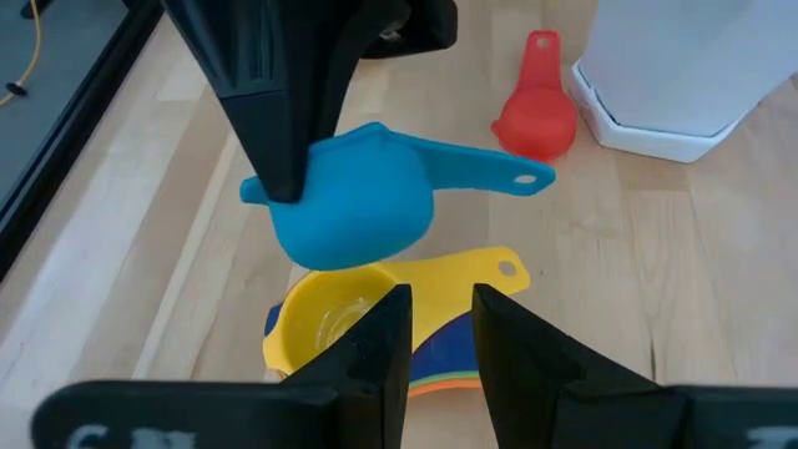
gripper to the yellow cup at pixel (327, 317): go left or go right?
Left.

To center the gripper on the red cup at pixel (536, 112), go left or right?
Right.

How far off are the gripper fingertips from the light blue measuring cup at pixel (355, 198)?
Around 1.8 inches.

